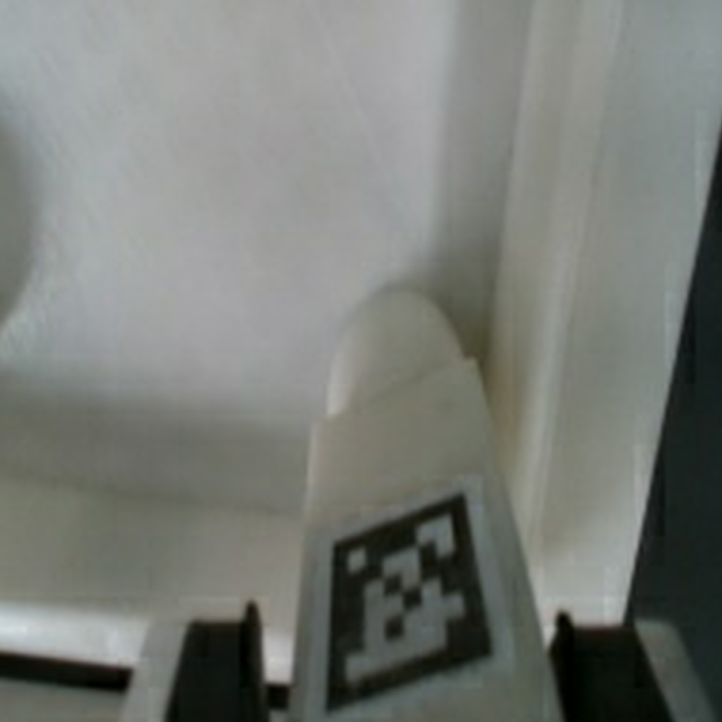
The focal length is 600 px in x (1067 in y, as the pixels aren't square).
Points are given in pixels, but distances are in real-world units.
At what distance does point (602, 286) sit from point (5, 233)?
12.1 centimetres

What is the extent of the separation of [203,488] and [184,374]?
17mm

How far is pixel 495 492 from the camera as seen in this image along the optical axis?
0.09 m

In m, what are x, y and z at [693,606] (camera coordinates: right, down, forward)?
(0.088, 0.036, 0.159)

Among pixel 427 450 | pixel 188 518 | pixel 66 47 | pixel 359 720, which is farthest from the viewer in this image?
pixel 188 518

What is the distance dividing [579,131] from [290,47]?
57 mm

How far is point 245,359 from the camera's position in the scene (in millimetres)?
138

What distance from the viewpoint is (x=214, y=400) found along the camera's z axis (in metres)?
0.14

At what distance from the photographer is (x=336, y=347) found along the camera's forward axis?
0.452ft

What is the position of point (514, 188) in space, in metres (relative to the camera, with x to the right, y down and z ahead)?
(0.033, -0.021, 0.129)

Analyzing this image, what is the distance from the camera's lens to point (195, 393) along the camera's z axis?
0.457ft

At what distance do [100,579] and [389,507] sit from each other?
0.08 metres

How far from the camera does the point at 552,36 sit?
0.376ft

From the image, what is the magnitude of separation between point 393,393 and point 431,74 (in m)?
0.04

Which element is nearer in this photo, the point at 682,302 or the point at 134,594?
the point at 682,302

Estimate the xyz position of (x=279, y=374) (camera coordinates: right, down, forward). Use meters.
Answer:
(-0.019, 0.002, 0.139)

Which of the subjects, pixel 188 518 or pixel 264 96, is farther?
pixel 188 518

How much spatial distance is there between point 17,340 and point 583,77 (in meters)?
0.12

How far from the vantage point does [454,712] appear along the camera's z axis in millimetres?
61

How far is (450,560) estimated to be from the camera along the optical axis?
0.08m

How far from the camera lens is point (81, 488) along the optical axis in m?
0.14

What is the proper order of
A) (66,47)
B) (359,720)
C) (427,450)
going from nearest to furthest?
(359,720), (427,450), (66,47)
